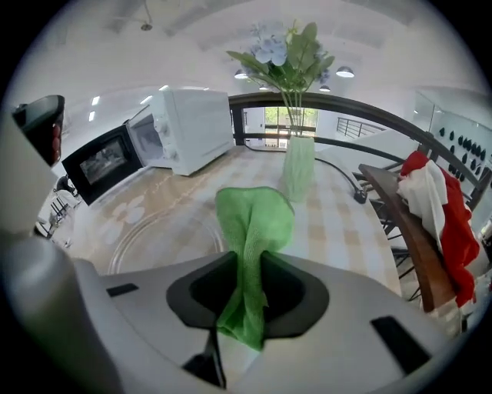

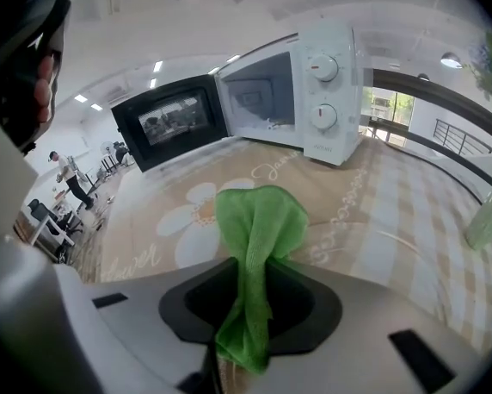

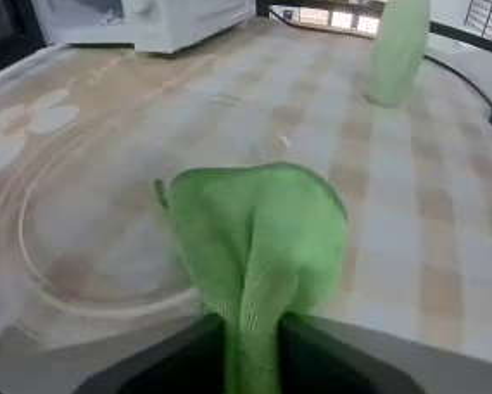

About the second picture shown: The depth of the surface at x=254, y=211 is eleven centimetres.
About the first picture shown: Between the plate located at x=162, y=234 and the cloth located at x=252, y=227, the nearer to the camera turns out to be the cloth.
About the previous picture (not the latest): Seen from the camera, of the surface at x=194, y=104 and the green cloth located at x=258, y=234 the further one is the surface at x=194, y=104.
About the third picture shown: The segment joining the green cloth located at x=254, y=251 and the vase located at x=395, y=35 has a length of twenty-five centimetres.
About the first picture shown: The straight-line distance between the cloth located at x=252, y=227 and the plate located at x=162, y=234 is nineteen centimetres.
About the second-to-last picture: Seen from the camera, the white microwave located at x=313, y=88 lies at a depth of fifteen centimetres.
